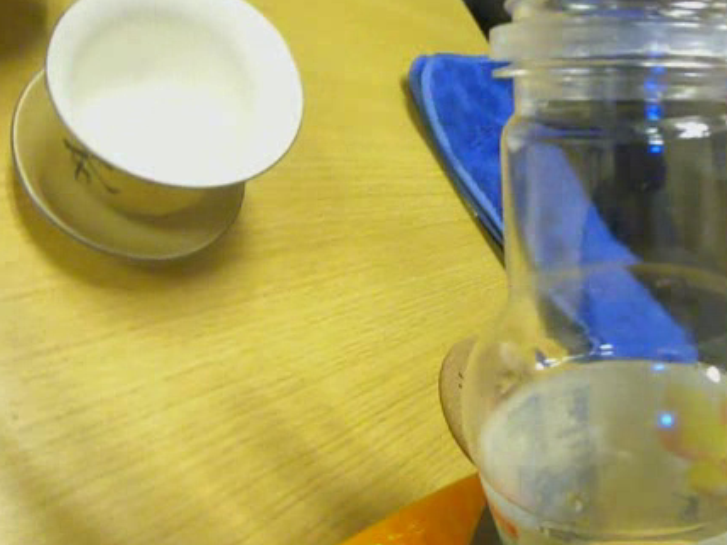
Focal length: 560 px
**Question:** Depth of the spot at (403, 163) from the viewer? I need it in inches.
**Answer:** 14.3 inches

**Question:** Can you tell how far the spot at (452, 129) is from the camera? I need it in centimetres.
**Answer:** 38.6 centimetres

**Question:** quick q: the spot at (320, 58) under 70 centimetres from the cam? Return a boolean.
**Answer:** true

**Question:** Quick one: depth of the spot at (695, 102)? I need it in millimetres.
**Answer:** 57 millimetres

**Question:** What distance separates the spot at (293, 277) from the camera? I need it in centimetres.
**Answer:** 25.1 centimetres

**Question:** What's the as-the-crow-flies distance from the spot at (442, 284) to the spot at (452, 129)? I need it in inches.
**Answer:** 5.7 inches

